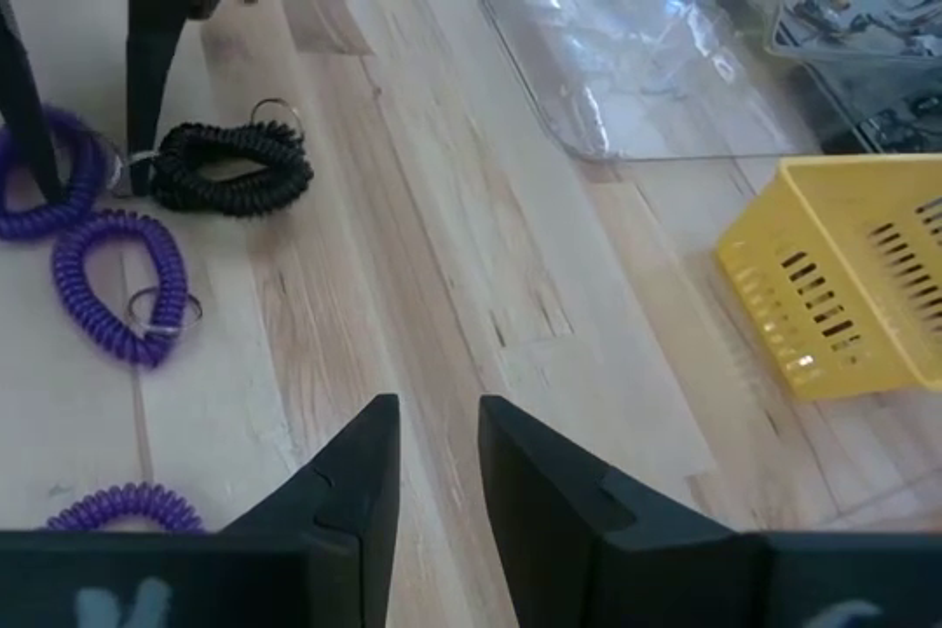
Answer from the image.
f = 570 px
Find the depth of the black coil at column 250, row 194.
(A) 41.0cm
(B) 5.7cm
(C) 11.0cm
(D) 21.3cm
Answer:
D
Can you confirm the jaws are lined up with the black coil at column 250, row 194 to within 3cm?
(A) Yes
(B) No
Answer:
B
